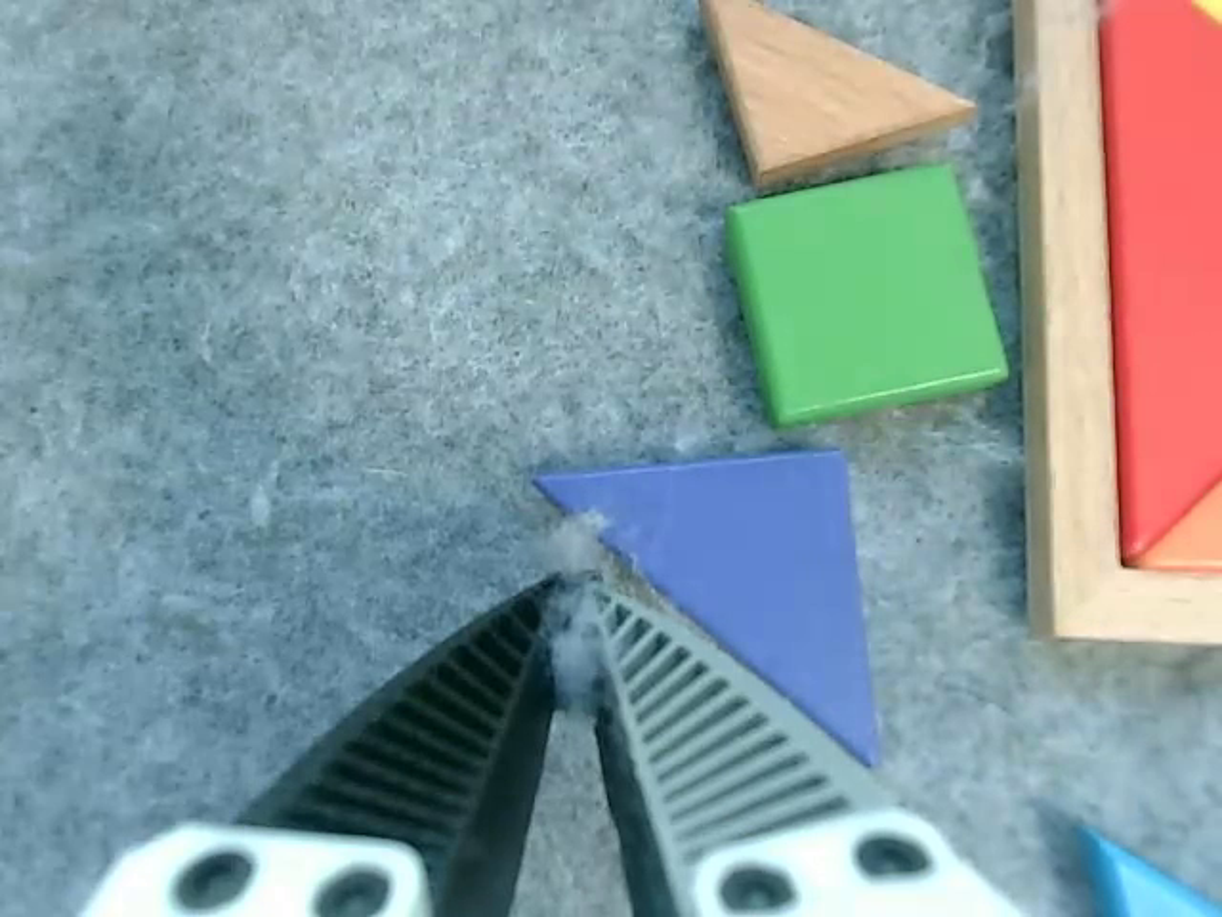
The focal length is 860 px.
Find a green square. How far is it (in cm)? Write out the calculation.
Pixel: (863, 295)
Opposite edges: (748, 319), (980, 271)
Span in the image = √((980 − 748)² + (319 − 271)²) = 237 px
Physical span ≈ 3.5 cm
Depth = focal length × physical span ÷ span in the image = 860 × 3.5 ÷ 237 = 12.7 cm
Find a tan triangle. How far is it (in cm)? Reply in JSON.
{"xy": [816, 104], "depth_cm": 13.4}
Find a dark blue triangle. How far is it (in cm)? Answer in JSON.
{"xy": [745, 539], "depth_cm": 12.7}
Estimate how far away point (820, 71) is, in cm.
13.5
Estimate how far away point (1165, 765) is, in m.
0.127
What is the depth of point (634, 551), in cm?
12.8
